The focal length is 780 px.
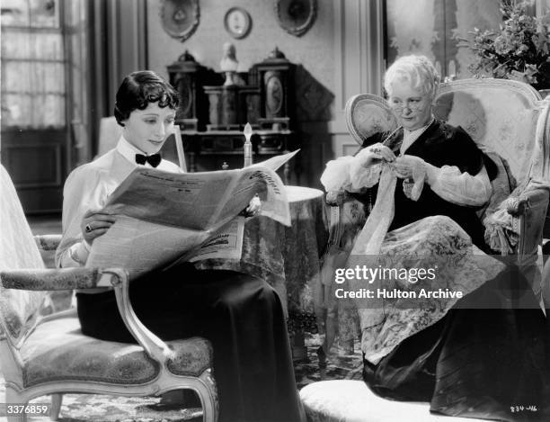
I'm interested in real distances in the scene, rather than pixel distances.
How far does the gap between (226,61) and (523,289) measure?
16.9ft

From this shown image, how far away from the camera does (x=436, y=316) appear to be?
216 cm

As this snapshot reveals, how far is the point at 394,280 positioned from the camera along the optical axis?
225 centimetres

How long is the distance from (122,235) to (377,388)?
871 millimetres

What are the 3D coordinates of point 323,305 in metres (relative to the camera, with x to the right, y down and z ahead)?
(0.19, 0.36, 2.96)

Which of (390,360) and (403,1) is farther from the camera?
(403,1)

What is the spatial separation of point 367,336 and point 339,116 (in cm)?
487

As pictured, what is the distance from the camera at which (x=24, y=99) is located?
8.04 meters

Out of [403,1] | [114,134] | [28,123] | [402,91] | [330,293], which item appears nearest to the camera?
[402,91]

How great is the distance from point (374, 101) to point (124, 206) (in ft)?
4.85

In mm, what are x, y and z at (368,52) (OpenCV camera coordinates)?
(796, -1354, 6656)

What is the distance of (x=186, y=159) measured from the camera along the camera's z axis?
7.29m

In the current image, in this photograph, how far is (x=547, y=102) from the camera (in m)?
2.53

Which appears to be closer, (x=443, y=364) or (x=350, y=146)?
(x=443, y=364)

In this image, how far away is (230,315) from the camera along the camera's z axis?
1.86m

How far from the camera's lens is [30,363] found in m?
1.88

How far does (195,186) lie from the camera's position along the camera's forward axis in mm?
1703

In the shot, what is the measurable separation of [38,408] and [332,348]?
1.14 m

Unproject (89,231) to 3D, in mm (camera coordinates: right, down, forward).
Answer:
(-424, 47, 1774)

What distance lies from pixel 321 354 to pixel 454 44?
3692mm

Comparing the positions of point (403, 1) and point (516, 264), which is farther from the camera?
point (403, 1)

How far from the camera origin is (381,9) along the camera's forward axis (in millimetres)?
6578

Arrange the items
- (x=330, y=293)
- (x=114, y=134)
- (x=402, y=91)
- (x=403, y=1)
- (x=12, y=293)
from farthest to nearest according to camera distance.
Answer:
(x=403, y=1) → (x=114, y=134) → (x=330, y=293) → (x=402, y=91) → (x=12, y=293)
